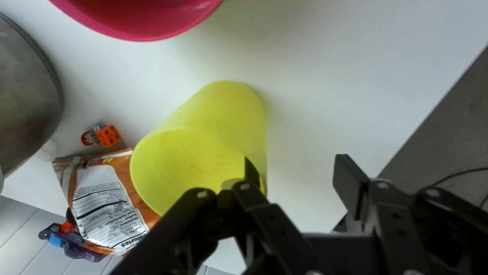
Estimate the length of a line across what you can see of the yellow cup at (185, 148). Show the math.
True span ~ 8.0 cm
Edge pixels: (130, 160), (265, 132)
Span in pixels = sqrt((265 - 130)**2 + (160 - 132)**2) = 138 px
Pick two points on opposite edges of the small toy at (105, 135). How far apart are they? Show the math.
True span ~ 3.2 cm
Edge pixels: (81, 135), (119, 135)
Span in pixels = 119 - 81 = 38 px
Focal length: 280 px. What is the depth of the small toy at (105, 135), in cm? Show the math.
Depth = focal length * true span / span in pixels = 280 * 3.2 / 38 = 23.6 cm
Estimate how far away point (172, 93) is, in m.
0.220
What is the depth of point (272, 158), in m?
0.237
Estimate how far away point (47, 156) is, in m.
0.293
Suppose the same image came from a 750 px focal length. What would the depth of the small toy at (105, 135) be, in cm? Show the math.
Depth = focal length * true span / span in pixels = 750 * 3.2 / 38 = 63.2 cm
